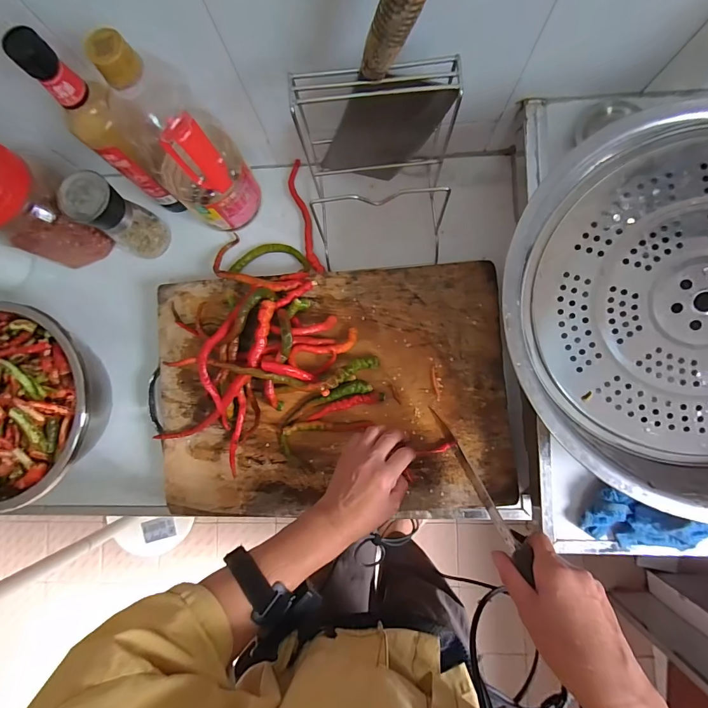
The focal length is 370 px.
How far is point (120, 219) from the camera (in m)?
0.46
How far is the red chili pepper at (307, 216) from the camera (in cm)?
52.9
